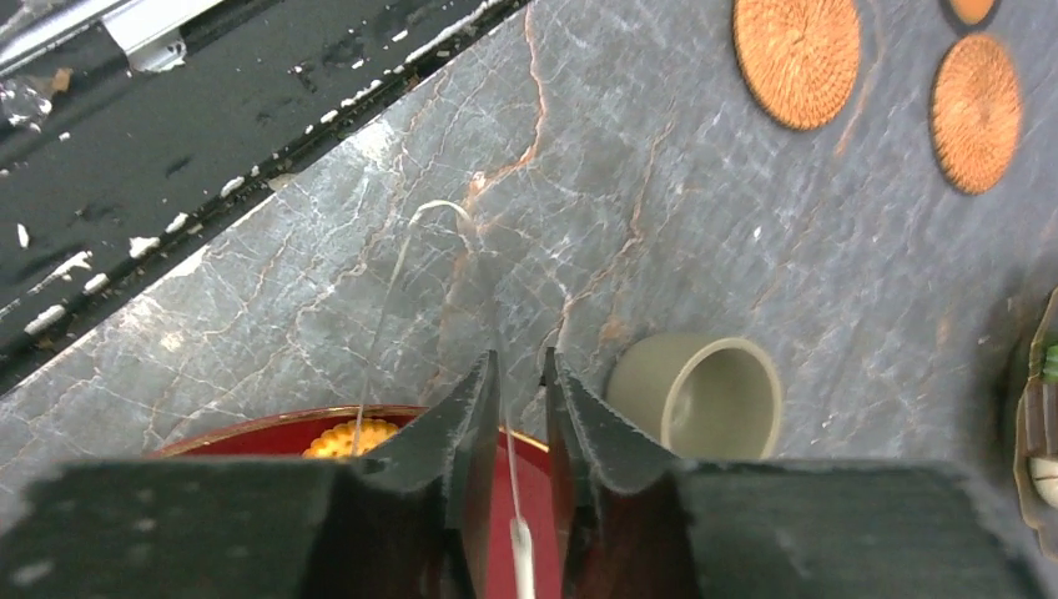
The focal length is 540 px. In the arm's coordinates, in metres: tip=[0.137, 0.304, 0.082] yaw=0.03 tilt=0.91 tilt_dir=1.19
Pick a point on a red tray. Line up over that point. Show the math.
Red tray: pixel (277, 436)
Spot straight below the gripper: (436, 330)
Offset right in the image ≈ -0.060 m
Offset up in the image ≈ -0.028 m
Image right, in the arm's axes = (cos(yaw), sin(yaw)) = (cos(0.03), sin(0.03)) = (1.000, 0.030)
Image up, in the arm's axes = (-sin(yaw), cos(yaw)) = (-0.030, 1.000)
Move = offset right * image right + offset up * image up = -0.060 * (1.000, 0.030) + (-0.028) * (-0.030, 1.000) = (-0.059, -0.030) m
Target = tip + move = (0.137, 0.304) + (-0.059, -0.030) = (0.078, 0.274) m
Length of the move = sqrt((-0.059)^2 + (-0.030)^2) = 0.066 m
Lined up to begin with (within 0.02 m)? 0.066 >= 0.02, so no
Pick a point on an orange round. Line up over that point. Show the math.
Orange round: pixel (975, 127)
Spot straight below the gripper: (436, 330)
Offset right in the image ≈ 0.387 m
Offset up in the image ≈ 0.119 m
Image right, in the arm's axes = (cos(yaw), sin(yaw)) = (cos(0.03), sin(0.03)) = (1.000, 0.030)
Image up, in the arm's axes = (-sin(yaw), cos(yaw)) = (-0.030, 1.000)
Move = offset right * image right + offset up * image up = 0.387 * (1.000, 0.030) + 0.119 * (-0.030, 1.000) = (0.383, 0.131) m
Target = tip + move = (0.137, 0.304) + (0.383, 0.131) = (0.520, 0.435) m
Length of the move = sqrt(0.383^2 + 0.131^2) = 0.405 m
Lined up to begin with (within 0.02 m)? 0.405 >= 0.02, so no
